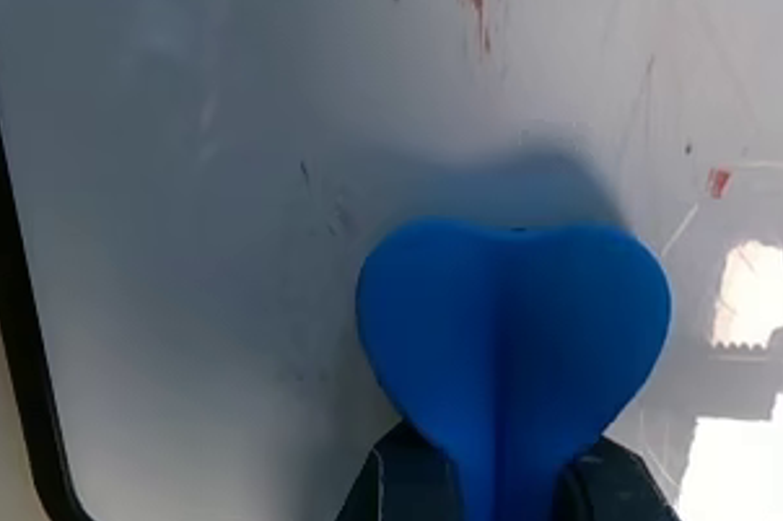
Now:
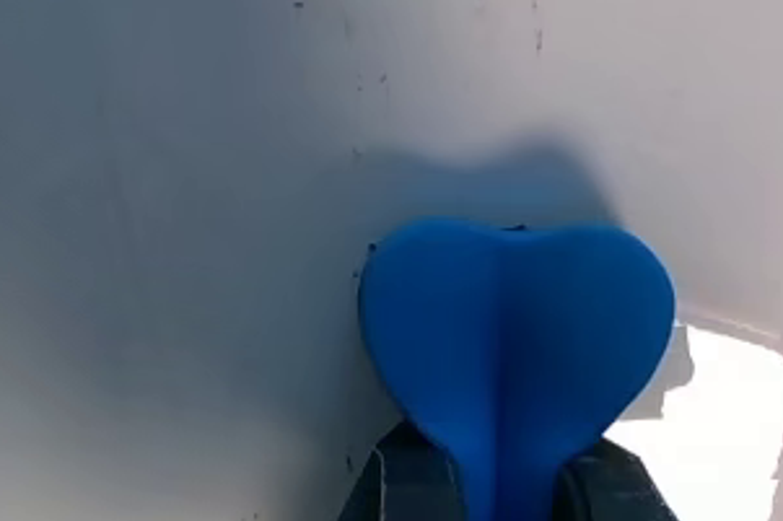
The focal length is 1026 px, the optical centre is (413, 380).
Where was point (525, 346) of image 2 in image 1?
moved
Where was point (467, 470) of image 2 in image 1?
on the gripper
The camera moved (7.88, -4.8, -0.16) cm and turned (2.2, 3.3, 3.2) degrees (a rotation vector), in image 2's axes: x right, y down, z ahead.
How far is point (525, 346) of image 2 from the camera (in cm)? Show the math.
In image 1: it moved, so can't triangulate
Depth by eye: about 10.9 cm
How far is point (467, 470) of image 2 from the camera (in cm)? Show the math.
In image 1: it moves with the camera, so can't triangulate
Depth by eye: about 10.8 cm
